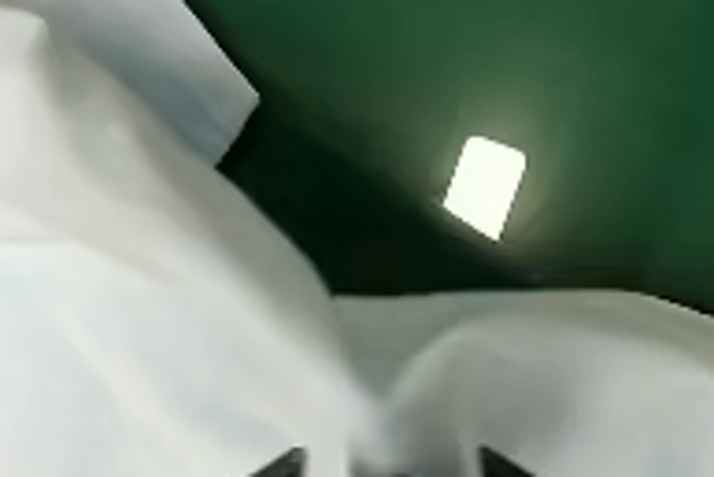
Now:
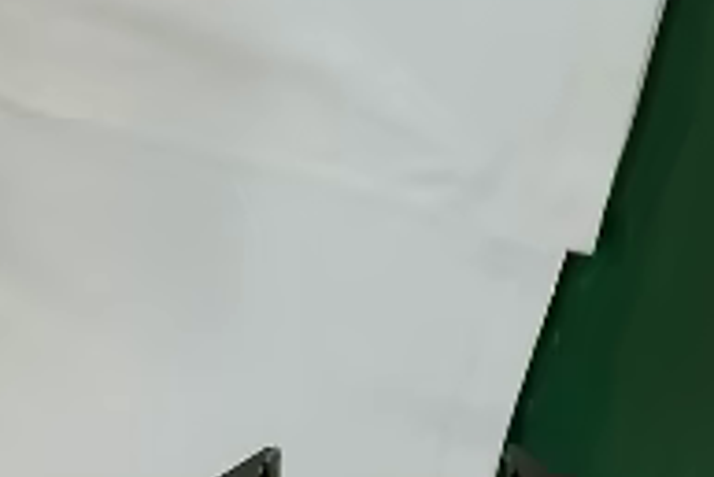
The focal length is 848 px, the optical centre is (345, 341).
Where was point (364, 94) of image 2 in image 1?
out of view
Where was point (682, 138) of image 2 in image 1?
out of view
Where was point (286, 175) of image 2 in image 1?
out of view
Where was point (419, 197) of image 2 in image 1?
out of view
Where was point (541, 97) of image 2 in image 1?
out of view
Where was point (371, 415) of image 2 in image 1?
out of view
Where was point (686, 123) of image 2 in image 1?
out of view
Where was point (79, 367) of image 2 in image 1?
out of view
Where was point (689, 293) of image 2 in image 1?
out of view
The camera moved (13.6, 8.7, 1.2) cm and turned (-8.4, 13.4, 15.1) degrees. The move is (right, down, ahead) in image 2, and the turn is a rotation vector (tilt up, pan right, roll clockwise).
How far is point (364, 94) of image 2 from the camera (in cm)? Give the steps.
Match in image 1: out of view, so can't triangulate
Estimated depth: about 26.6 cm
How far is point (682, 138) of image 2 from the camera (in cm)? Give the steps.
Match in image 1: out of view, so can't triangulate
Estimated depth: about 25.8 cm
